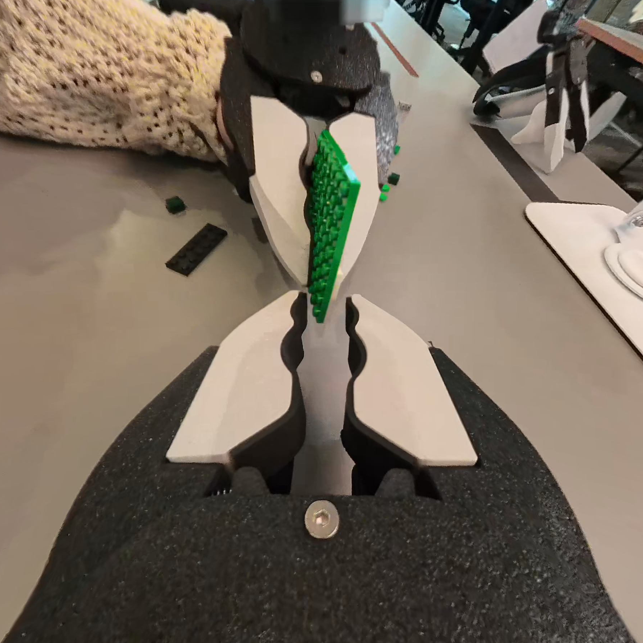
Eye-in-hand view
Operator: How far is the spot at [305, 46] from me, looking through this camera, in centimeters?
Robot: About 14.5 centimeters from the camera.
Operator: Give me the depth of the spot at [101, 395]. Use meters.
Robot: About 0.147 meters from the camera.
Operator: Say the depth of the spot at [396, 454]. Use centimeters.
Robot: Close to 6.4 centimeters.
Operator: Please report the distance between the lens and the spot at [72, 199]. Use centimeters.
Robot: It's 20.9 centimeters away.
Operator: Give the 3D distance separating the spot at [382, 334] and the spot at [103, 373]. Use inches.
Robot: About 5.7 inches.
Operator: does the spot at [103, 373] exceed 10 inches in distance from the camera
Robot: no
